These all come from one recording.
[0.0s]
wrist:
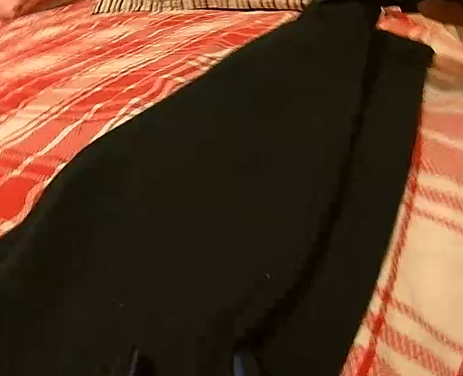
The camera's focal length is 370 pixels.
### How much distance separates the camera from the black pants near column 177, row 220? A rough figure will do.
In camera coordinates, the black pants near column 177, row 220 have a depth of 148 mm.

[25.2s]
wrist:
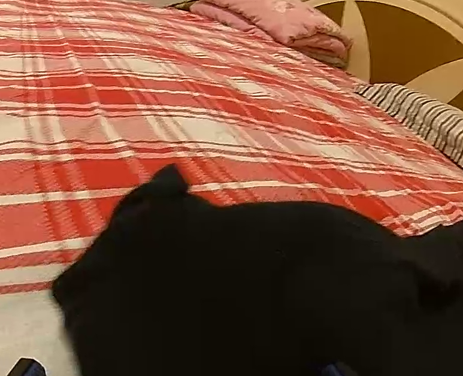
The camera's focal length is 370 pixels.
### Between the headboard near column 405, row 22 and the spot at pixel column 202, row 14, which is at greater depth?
Of the headboard near column 405, row 22 and the spot at pixel column 202, row 14, the one sitting further away is the spot at pixel column 202, row 14.

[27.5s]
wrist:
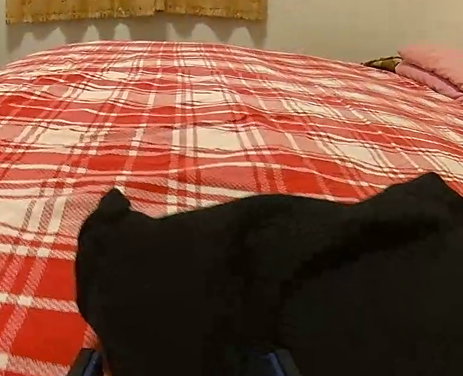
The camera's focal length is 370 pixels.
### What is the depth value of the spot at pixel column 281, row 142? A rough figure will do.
The picture puts the spot at pixel column 281, row 142 at a depth of 396 mm.

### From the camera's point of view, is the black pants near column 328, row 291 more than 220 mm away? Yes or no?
no

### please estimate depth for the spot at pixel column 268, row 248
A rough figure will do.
The distance from the camera to the spot at pixel column 268, row 248 comes out to 153 mm.

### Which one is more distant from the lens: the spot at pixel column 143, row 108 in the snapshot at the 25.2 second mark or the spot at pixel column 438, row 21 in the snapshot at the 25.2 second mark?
Between the spot at pixel column 143, row 108 in the snapshot at the 25.2 second mark and the spot at pixel column 438, row 21 in the snapshot at the 25.2 second mark, the object deeper in the scene is the spot at pixel column 438, row 21 in the snapshot at the 25.2 second mark.

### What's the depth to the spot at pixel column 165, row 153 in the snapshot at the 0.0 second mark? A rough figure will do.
The spot at pixel column 165, row 153 in the snapshot at the 0.0 second mark has a depth from the camera of 177 mm.

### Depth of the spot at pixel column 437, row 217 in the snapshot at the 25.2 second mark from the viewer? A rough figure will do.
Along the camera's viewing axis, the spot at pixel column 437, row 217 in the snapshot at the 25.2 second mark is 320 mm out.

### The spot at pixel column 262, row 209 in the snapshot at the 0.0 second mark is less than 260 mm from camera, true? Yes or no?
yes

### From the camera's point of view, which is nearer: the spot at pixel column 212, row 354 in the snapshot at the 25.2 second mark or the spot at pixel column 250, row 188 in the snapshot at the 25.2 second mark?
For the spot at pixel column 212, row 354 in the snapshot at the 25.2 second mark versus the spot at pixel column 250, row 188 in the snapshot at the 25.2 second mark, closer to the camera is the spot at pixel column 212, row 354 in the snapshot at the 25.2 second mark.

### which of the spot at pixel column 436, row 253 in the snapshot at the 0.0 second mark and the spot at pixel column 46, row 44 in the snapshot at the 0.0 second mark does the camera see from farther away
Of the pair the spot at pixel column 436, row 253 in the snapshot at the 0.0 second mark and the spot at pixel column 46, row 44 in the snapshot at the 0.0 second mark, the one farther out is the spot at pixel column 46, row 44 in the snapshot at the 0.0 second mark.

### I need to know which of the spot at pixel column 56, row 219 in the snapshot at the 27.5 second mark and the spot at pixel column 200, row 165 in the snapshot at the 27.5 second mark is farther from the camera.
In terms of distance to the camera, between the spot at pixel column 56, row 219 in the snapshot at the 27.5 second mark and the spot at pixel column 200, row 165 in the snapshot at the 27.5 second mark the larger belongs to the spot at pixel column 200, row 165 in the snapshot at the 27.5 second mark.

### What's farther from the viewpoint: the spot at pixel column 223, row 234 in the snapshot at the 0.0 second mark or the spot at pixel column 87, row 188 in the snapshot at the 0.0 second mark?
For the spot at pixel column 223, row 234 in the snapshot at the 0.0 second mark versus the spot at pixel column 87, row 188 in the snapshot at the 0.0 second mark, the deeper object is the spot at pixel column 87, row 188 in the snapshot at the 0.0 second mark.

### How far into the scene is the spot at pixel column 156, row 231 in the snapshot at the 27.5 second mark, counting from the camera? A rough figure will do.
The distance from the camera to the spot at pixel column 156, row 231 in the snapshot at the 27.5 second mark comes out to 144 mm.

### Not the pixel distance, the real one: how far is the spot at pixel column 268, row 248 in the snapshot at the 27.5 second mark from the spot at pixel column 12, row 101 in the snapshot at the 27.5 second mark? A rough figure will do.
The segment joining the spot at pixel column 268, row 248 in the snapshot at the 27.5 second mark and the spot at pixel column 12, row 101 in the snapshot at the 27.5 second mark has a length of 434 mm.

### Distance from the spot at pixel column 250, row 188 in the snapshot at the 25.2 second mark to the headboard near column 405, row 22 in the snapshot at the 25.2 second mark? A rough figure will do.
The headboard near column 405, row 22 in the snapshot at the 25.2 second mark and the spot at pixel column 250, row 188 in the snapshot at the 25.2 second mark sit about 1317 mm from each other.

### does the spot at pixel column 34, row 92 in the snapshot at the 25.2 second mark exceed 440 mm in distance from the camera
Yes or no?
no

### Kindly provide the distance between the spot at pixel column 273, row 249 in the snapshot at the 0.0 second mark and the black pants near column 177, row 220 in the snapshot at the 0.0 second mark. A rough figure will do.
Straight-line distance, the spot at pixel column 273, row 249 in the snapshot at the 0.0 second mark to the black pants near column 177, row 220 in the snapshot at the 0.0 second mark: 41 mm.

